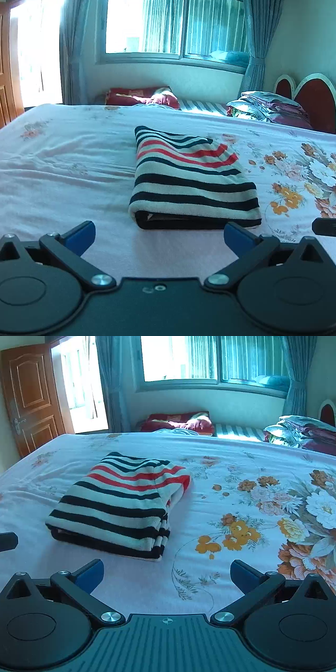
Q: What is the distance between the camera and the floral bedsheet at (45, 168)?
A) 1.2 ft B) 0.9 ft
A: A)
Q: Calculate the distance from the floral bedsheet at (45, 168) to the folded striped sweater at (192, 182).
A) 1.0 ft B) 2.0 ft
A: A)
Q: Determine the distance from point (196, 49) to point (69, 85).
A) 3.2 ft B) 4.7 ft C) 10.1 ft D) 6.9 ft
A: B)
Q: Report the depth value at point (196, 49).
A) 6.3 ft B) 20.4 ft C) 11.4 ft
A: A)
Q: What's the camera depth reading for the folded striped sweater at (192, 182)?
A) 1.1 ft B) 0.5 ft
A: A)
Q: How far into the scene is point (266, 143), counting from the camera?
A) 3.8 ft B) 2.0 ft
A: B)
